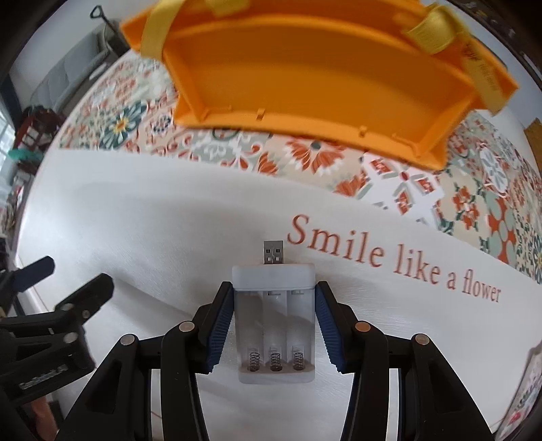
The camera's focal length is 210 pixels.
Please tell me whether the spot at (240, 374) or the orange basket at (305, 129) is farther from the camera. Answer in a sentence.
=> Given the spot at (240, 374) and the orange basket at (305, 129), the farther one from the lens is the orange basket at (305, 129).
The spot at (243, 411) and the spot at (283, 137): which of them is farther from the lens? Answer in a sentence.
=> Of the spot at (243, 411) and the spot at (283, 137), the one with the larger depth is the spot at (283, 137).
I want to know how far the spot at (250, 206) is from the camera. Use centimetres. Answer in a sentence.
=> In camera coordinates, the spot at (250, 206) has a depth of 16.9 cm.
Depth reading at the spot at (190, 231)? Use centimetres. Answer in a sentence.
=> The spot at (190, 231) has a depth from the camera of 16.7 cm.
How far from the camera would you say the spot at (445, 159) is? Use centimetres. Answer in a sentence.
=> Looking through the camera, the spot at (445, 159) is about 14.9 cm away.
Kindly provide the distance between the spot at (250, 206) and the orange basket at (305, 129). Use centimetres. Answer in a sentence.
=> In the real scene, the spot at (250, 206) and the orange basket at (305, 129) are separated by 8.4 cm, point to point.
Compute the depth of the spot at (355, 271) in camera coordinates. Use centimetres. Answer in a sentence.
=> Measured from the camera, the spot at (355, 271) is 15.2 cm away.
